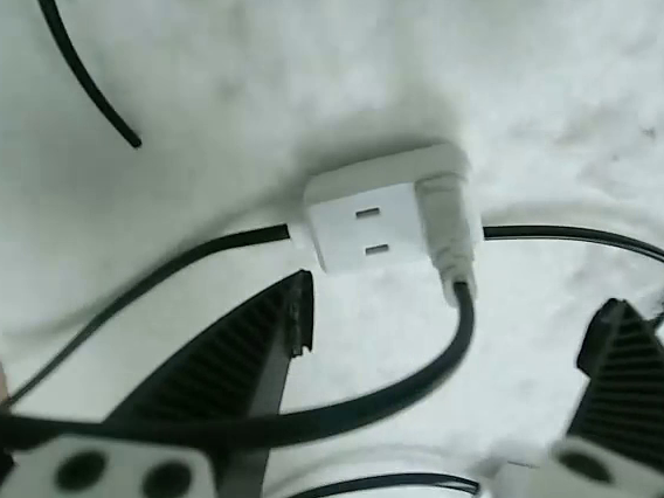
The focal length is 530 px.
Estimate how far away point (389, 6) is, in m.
0.14
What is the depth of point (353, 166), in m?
0.16
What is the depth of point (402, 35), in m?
0.14
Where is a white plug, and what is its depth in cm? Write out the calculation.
Pixel: (389, 211)
Opposite edges: (317, 251), (478, 218)
Apparent span = √((478 - 317)² + (251 - 218)²) = 164 px
Actual span ≈ 4.8 cm
Distance = focal length · actual span / apparent span = 530 · 4.8 / 164 = 15.5 cm
